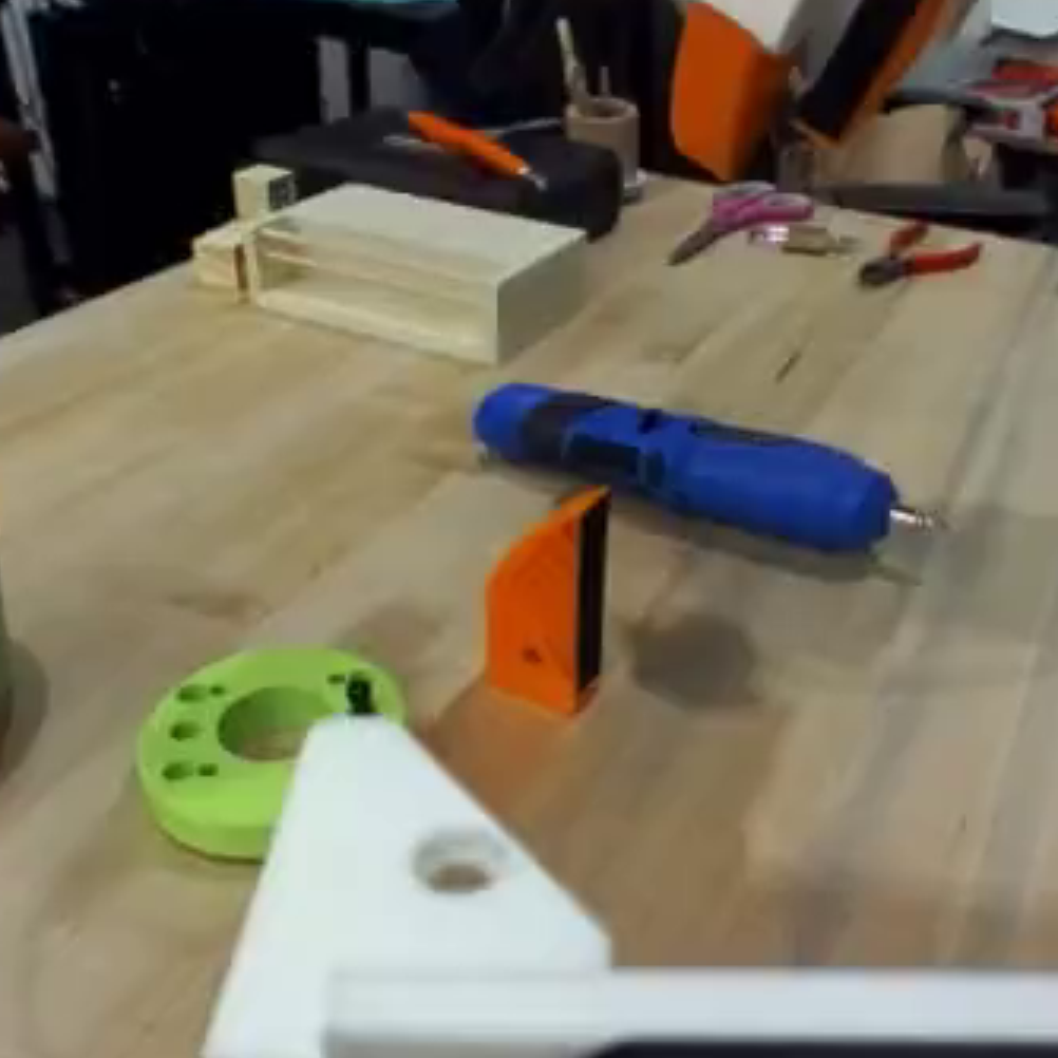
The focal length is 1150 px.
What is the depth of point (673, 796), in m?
0.39
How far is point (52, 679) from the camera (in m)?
0.43
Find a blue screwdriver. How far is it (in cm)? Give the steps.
Pixel: (761, 483)
Edge pixels: (479, 411), (934, 525)
Size in pixels = sqrt((934 - 479)**2 + (525 - 411)**2) = 469 px
Physical size ~ 22.3 cm
Distance = focal length * physical size / size in pixels = 1150 * 22.3 / 469 = 54.7 cm
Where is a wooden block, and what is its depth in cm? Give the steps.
Pixel: (438, 277)
Edge pixels: (250, 235), (575, 307)
Size in pixels = sqrt((575 - 250)**2 + (307 - 235)**2) = 333 px
Physical size ~ 21.2 cm
Distance = focal length * physical size / size in pixels = 1150 * 21.2 / 333 = 73.2 cm
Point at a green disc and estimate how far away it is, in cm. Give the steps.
Pixel: (226, 723)
Edge pixels: (161, 827), (342, 654)
Size in pixels = sqrt((342 - 161)**2 + (827 - 654)**2) = 250 px
Physical size ~ 8.5 cm
Distance = focal length * physical size / size in pixels = 1150 * 8.5 / 250 = 39.1 cm
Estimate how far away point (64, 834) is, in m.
0.36
